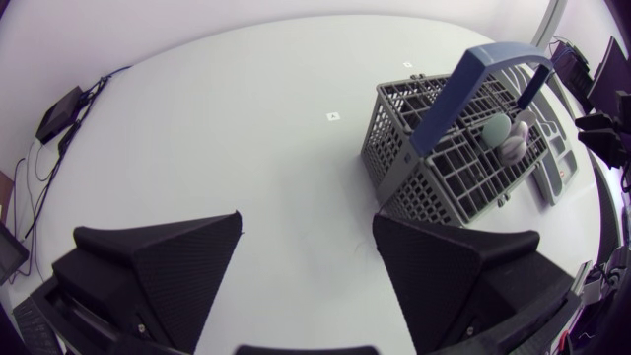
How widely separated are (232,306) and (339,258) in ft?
0.44

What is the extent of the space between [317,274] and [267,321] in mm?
79

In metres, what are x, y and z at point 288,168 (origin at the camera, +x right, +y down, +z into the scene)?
(-0.023, 0.009, 0.288)

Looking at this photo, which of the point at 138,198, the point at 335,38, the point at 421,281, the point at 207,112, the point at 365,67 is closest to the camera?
the point at 421,281

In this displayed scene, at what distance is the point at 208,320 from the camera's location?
189 millimetres

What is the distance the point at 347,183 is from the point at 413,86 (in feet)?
0.46

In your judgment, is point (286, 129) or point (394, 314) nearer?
point (394, 314)

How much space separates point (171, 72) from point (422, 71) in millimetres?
552

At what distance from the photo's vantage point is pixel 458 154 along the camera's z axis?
164 millimetres

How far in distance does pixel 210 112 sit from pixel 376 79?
297 millimetres

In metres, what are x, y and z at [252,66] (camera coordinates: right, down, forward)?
(-0.104, -0.184, 0.401)

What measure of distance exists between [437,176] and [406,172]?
0.03 metres

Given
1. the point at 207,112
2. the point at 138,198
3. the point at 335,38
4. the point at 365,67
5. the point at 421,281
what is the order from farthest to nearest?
1. the point at 335,38
2. the point at 365,67
3. the point at 207,112
4. the point at 138,198
5. the point at 421,281

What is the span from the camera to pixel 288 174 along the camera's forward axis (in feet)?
0.93

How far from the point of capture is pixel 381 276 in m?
0.22

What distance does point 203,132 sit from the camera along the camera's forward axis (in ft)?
1.05

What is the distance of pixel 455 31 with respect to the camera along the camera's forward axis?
1.775ft

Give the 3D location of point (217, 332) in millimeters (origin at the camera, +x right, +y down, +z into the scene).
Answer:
(-100, 194, 182)

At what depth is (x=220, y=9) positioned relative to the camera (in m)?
0.44

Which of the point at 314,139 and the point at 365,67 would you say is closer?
the point at 314,139

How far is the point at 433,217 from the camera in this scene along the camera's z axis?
0.519ft

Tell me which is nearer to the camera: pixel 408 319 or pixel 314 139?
pixel 408 319

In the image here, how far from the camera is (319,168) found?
287 millimetres
